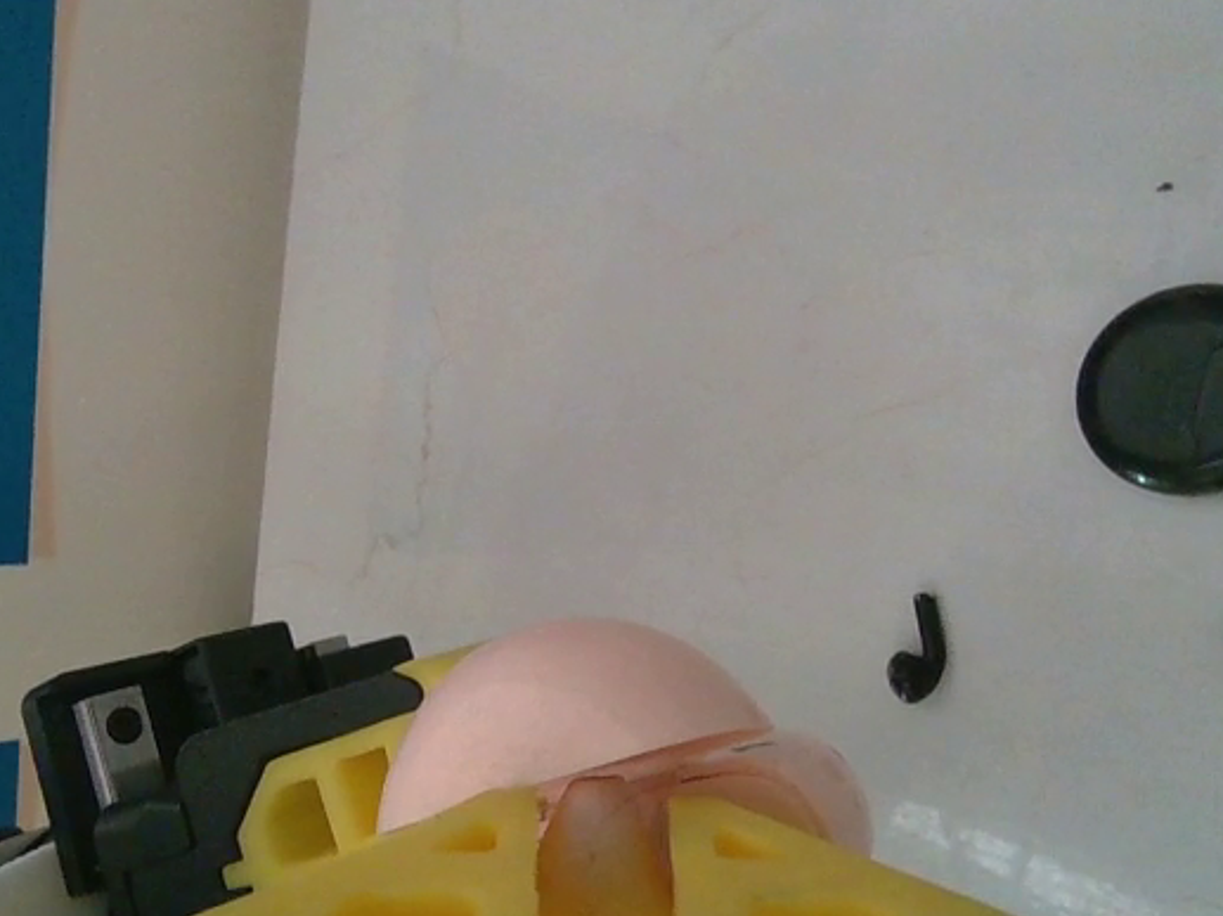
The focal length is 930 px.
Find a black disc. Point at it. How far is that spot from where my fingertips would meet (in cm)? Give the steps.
Where the fingertips would meet: at (614, 841), depth ≈ 9.4 cm
Black disc: at (1200, 389), depth ≈ 21.0 cm
Ahead = object depth - fingertip depth = 21.0 - 9.4 = 11.6 cm
Right of the fingertips ≈ 13.6 cm
Down from the fingertips ≈ -6.1 cm
Total distance = sqrt(ahead^2 + right^2 + down^2) = sqrt(11.6^2 + 13.6^2 + (-6.1)^2) = 18.9 cm
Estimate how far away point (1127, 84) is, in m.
0.237
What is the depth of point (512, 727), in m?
0.093
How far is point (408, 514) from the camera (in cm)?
49.6
